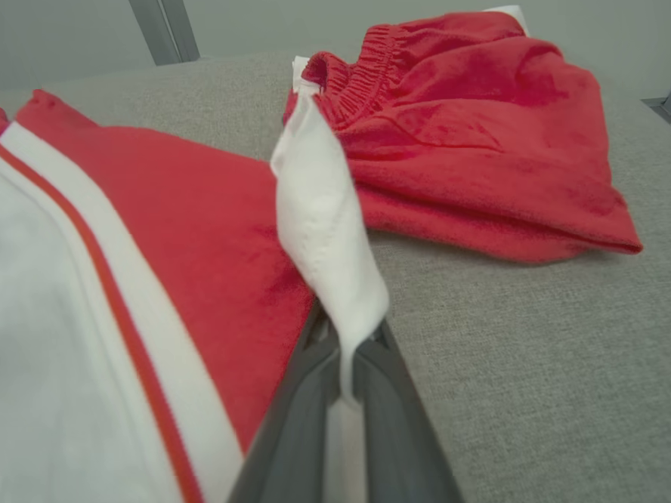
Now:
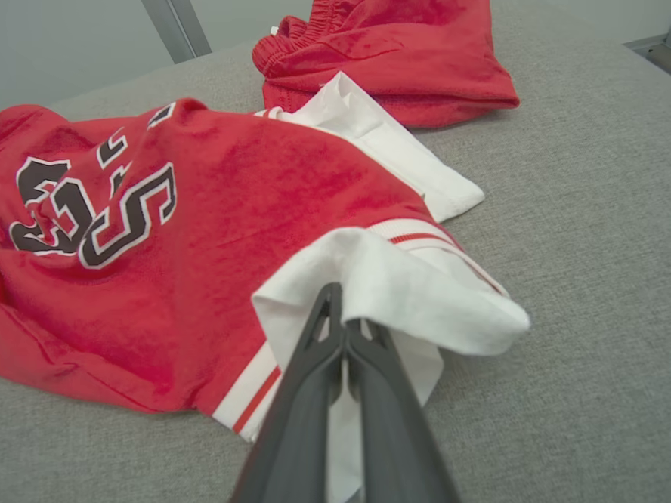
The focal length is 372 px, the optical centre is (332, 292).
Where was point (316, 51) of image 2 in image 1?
[378, 129]
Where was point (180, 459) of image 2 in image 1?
out of view
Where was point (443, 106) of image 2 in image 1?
[546, 239]
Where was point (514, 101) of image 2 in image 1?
[637, 248]
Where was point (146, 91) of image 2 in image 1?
[116, 110]
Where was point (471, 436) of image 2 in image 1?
out of view
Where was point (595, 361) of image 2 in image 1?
out of view
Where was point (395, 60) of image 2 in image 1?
[491, 167]
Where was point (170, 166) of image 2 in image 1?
moved
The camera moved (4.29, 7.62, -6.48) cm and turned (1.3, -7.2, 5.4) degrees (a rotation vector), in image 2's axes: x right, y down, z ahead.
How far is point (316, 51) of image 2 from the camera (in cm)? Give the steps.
In image 1: (378, 129)
Lens distortion: small
With the camera's turn undone = (378, 129) rotated by (-1.3, 7.2, -5.4) degrees = (410, 130)
Parallax in x = 410 - 316 = 94 px
Pixels from centre = 410 - 332 = 78 px
Depth = (focal length · move right - pixels from centre · move ahead) / parallax = (372 · 4.29 - 78 · (-6.48)) / 94 = (1595.88 - (-505.44)) / 94 = 2101.32 / 94 = 22.4 cm
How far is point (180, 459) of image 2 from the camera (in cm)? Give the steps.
In image 1: out of view, so can't triangulate
Depth by eye ≈ 14.5 cm
